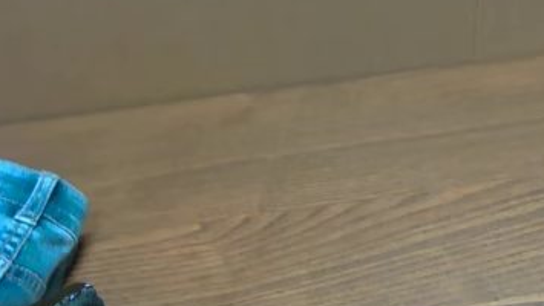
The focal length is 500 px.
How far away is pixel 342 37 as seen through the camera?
1.945 feet

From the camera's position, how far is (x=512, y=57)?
595 mm

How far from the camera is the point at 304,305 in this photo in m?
0.320

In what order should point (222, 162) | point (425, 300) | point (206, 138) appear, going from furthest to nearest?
point (206, 138) > point (222, 162) > point (425, 300)

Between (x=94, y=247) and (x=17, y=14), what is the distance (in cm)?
32.7

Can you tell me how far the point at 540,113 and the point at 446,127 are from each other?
0.320 ft

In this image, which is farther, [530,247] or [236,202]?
[236,202]

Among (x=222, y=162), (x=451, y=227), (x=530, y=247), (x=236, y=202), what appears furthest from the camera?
(x=222, y=162)

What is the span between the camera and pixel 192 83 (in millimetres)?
633

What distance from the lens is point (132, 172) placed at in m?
0.505

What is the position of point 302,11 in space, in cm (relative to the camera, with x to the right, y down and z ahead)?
(3.7, -16.6, 57.8)

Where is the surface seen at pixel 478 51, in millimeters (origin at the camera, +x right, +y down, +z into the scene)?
(261, -129, 595)

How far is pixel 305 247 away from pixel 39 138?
386 mm

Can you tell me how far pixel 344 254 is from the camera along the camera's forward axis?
1.152 feet

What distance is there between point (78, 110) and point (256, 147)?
27.5cm

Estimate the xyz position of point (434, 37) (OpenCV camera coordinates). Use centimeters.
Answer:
(20.0, -14.3, 58.8)

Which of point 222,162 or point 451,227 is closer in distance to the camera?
point 451,227

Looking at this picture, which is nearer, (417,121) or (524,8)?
(417,121)

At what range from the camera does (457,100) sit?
52.3cm

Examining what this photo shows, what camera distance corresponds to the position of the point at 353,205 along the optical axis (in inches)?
15.64

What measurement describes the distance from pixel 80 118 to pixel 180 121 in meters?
0.138

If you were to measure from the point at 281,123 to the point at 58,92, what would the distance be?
290 millimetres

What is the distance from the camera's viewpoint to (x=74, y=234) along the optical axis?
1.251 ft
